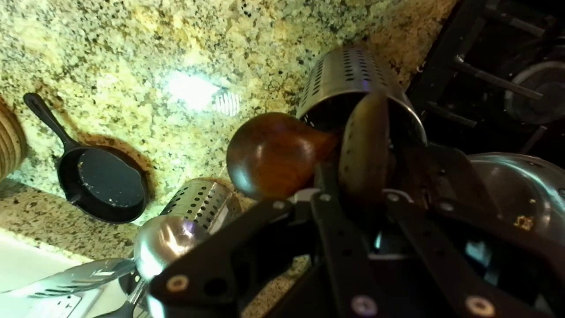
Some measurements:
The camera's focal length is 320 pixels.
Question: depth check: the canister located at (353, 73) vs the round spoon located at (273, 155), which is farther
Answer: The canister

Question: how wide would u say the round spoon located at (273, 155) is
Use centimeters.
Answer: 6.8 cm

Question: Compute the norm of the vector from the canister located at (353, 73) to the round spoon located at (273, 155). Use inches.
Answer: 4.9 in

